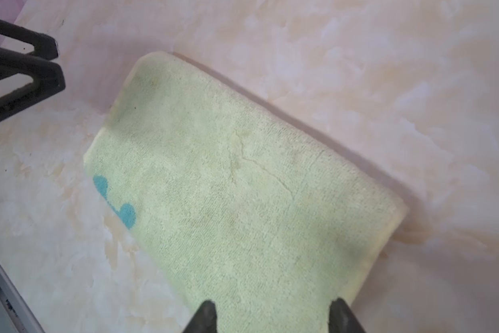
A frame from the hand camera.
Is the towel located at column 241, row 191 leftwards compared to the claw? Yep.
Work out how far the towel located at column 241, row 191 is from the camera's viewpoint. Give it in millimeters. Roughly 186 mm from the viewpoint.
